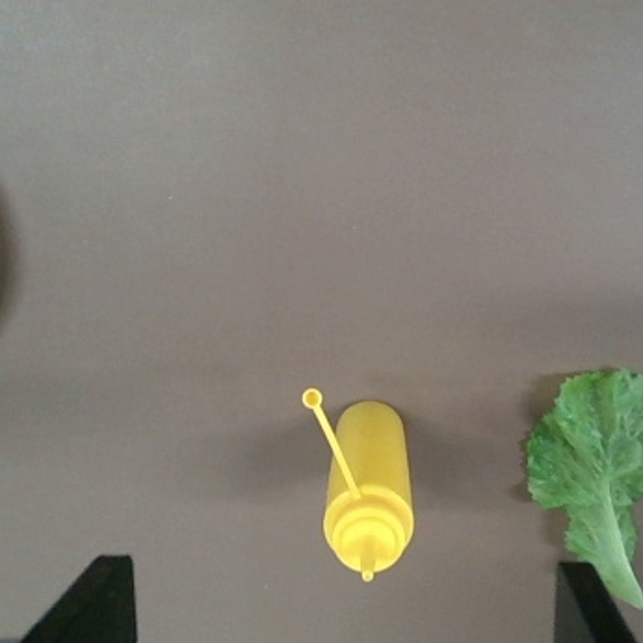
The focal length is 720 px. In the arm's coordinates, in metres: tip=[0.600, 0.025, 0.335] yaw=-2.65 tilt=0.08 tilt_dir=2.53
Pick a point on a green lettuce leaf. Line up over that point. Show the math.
Green lettuce leaf: pixel (614, 433)
Where the gripper would land: (359, 311)
Offset right in the picture ≈ 0.176 m
Offset up in the picture ≈ -0.089 m
Picture right, in the arm's axes = (cos(yaw), sin(yaw)) = (cos(-2.65), sin(-2.65)) = (-0.882, -0.472)
Picture up, in the arm's axes = (-sin(yaw), cos(yaw)) = (0.472, -0.882)
Move = offset right × picture right + offset up × picture up = 0.176 × (-0.882, -0.472) + (-0.089) × (0.472, -0.882) = (-0.197, -0.005) m
New position = tip + move = (0.600, 0.025) + (-0.197, -0.005) = (0.403, 0.020) m
Length of the move = √((-0.197)² + (-0.005)²) = 0.197 m
Already lined up (within 0.02 m)? 0.197 ≥ 0.02, so no
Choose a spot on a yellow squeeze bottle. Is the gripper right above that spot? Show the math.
Yellow squeeze bottle: pixel (370, 511)
Where the gripper would land: (359, 311)
Offset right in the picture ≈ 0.005 m
Offset up in the picture ≈ -0.078 m
Picture right, in the arm's axes = (cos(yaw), sin(yaw)) = (cos(-2.65), sin(-2.65)) = (-0.882, -0.472)
Picture up, in the arm's axes = (-sin(yaw), cos(yaw)) = (0.472, -0.882)
Move = offset right × picture right + offset up × picture up = 0.005 × (-0.882, -0.472) + (-0.078) × (0.472, -0.882) = (-0.041, 0.066) m
New position = tip + move = (0.600, 0.025) + (-0.041, 0.066) = (0.559, 0.091) m
Length of the move = √((-0.041)² + 0.066²) = 0.078 m
Lined up (within 0.02 m)? 0.078 ≥ 0.02, so no
